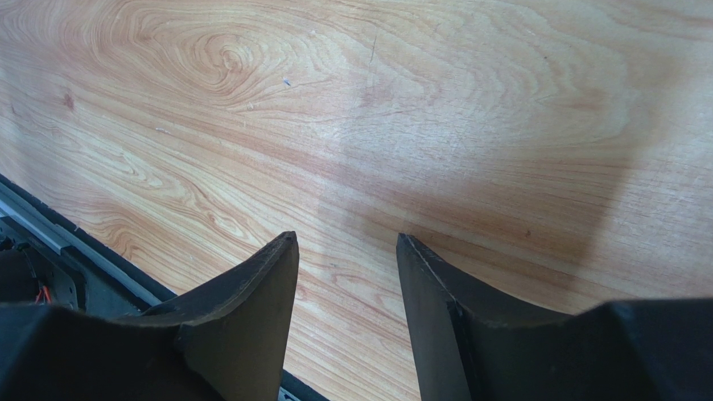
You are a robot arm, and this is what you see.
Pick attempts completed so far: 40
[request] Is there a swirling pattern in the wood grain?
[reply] Yes, near the upper left.
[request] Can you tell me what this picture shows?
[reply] Two black gripper fingers reach over a light wood-grain surface, with some dark equipment in the lower left corner.
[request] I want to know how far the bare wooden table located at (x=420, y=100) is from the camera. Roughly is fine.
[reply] The z-distance from the camera to the bare wooden table located at (x=420, y=100) is 137 mm.
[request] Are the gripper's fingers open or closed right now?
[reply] Open
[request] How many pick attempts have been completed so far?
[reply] 40 pick attempts
